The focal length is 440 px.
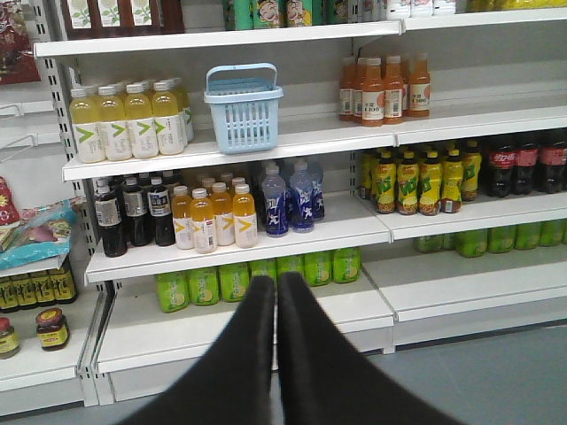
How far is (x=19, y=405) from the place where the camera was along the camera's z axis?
49.50 inches

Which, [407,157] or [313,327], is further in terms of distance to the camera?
[407,157]

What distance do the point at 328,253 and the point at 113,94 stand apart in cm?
83.9

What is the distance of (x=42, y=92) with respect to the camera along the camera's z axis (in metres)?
1.35

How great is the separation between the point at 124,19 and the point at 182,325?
0.89m

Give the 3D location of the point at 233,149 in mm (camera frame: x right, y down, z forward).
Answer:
(-103, -122, 1129)

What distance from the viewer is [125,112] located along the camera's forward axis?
111.0cm

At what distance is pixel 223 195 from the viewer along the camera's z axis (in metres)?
1.28

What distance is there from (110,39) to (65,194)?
2.162 feet

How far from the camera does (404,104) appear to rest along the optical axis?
1.45 m

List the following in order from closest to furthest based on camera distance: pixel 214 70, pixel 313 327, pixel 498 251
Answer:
pixel 313 327, pixel 214 70, pixel 498 251

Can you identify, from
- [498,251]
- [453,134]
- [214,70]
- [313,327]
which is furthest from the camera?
[498,251]

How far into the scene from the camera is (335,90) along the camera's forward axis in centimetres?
151.7

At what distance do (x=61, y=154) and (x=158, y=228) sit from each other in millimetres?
421

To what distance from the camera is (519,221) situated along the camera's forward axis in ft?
4.54

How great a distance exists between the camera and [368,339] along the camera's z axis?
4.573 feet

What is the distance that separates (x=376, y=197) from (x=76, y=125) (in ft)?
3.07

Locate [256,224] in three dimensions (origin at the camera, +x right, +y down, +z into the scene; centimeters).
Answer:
(-4.9, 8.4, 128.1)

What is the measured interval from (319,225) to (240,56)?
612 mm

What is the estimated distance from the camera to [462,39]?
152.9 centimetres

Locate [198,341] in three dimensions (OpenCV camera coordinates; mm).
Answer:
(-223, 432, 1304)

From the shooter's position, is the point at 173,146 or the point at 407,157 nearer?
the point at 173,146
